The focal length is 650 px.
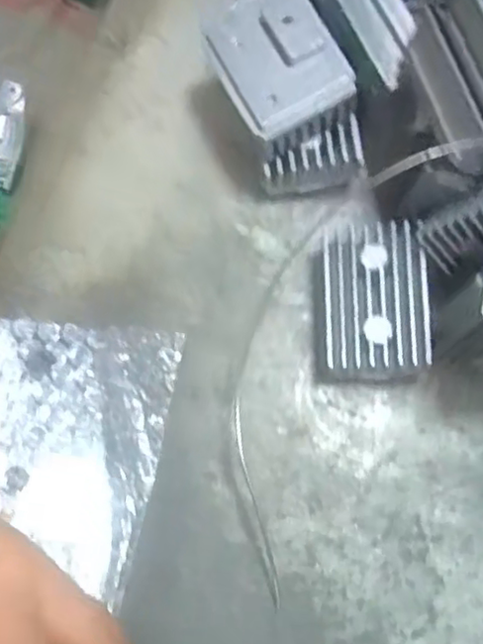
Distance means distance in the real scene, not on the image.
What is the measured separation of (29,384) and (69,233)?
2.27 inches

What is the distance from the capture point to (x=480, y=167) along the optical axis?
0.613 ft

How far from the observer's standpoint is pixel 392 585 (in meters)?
0.185

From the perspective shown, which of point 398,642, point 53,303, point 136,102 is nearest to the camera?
point 398,642

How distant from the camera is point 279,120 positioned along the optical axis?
0.205 m

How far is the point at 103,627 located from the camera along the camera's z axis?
5.65 inches

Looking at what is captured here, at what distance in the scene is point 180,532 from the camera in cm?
18.5

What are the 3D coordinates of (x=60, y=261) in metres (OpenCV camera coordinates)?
(-0.059, -0.018, 0.215)

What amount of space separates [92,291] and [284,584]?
0.110 meters

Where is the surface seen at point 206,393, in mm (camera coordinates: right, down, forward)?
(-11, 24, 201)

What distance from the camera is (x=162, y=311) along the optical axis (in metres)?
0.211

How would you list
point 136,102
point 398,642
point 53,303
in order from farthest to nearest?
point 136,102 > point 53,303 > point 398,642

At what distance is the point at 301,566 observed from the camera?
0.185 metres

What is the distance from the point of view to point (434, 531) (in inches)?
7.54

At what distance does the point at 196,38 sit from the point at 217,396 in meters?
0.129

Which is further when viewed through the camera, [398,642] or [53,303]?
[53,303]

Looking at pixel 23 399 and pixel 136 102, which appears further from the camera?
pixel 136 102

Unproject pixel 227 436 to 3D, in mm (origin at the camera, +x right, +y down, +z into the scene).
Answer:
(-5, 36, 197)

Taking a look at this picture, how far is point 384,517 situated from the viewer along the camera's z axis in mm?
192

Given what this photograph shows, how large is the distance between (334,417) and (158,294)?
68 millimetres

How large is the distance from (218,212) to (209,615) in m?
0.129

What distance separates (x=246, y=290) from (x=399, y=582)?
10.3 centimetres
